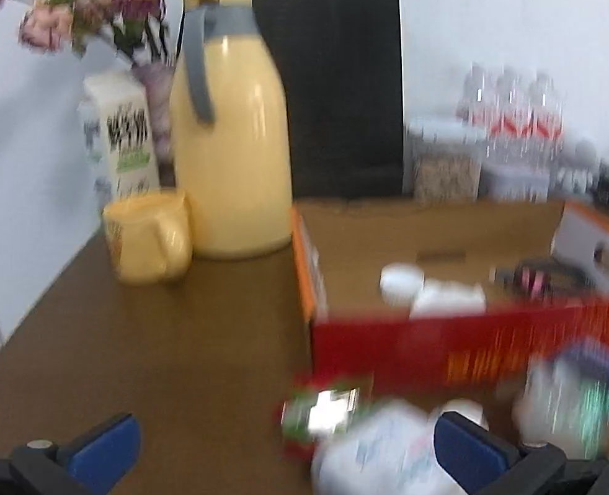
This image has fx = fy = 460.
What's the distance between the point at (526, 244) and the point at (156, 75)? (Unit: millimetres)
513 millimeters
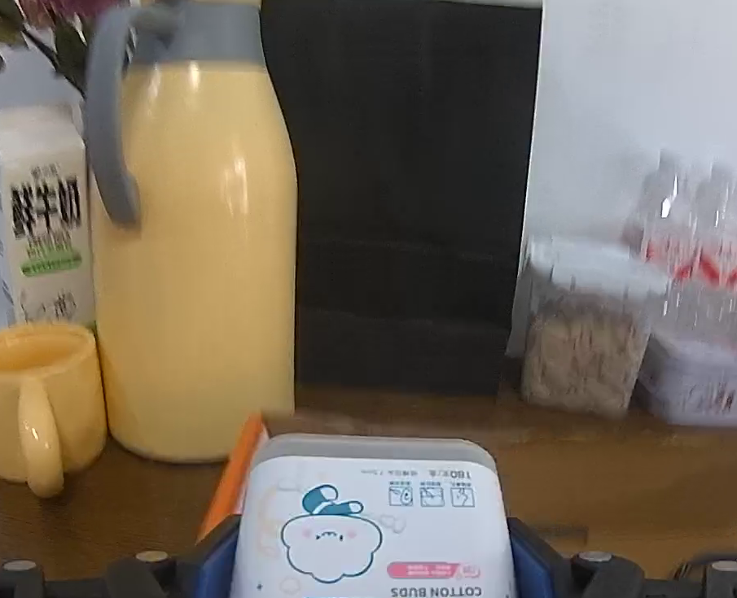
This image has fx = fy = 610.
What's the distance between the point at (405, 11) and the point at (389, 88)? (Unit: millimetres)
64 millimeters
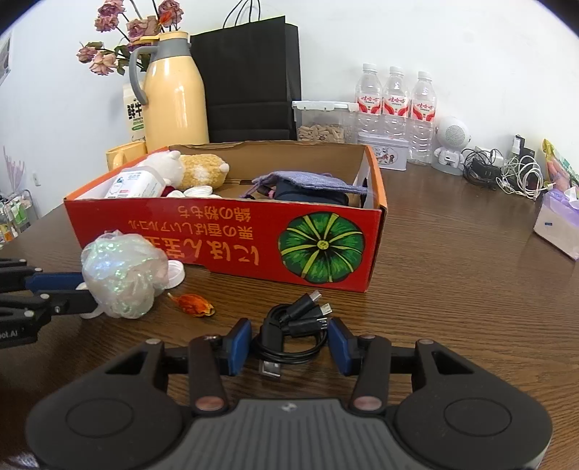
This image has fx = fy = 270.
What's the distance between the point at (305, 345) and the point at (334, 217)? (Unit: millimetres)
80 millimeters
